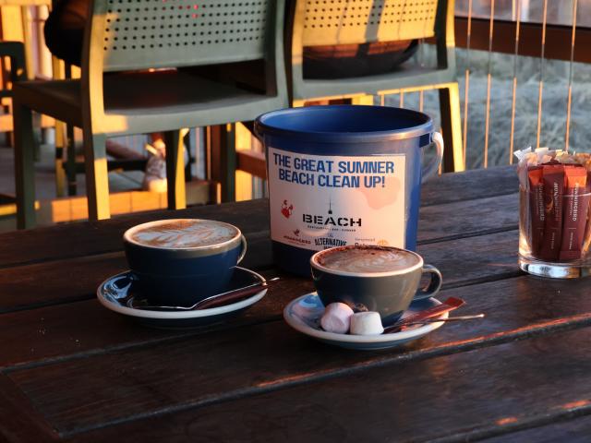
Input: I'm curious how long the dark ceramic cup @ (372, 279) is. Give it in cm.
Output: It's 12 cm long.
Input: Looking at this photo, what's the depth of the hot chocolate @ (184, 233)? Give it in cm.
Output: Its depth is about 147 cm.
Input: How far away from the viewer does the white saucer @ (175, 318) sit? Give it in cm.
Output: 140 cm from the camera.
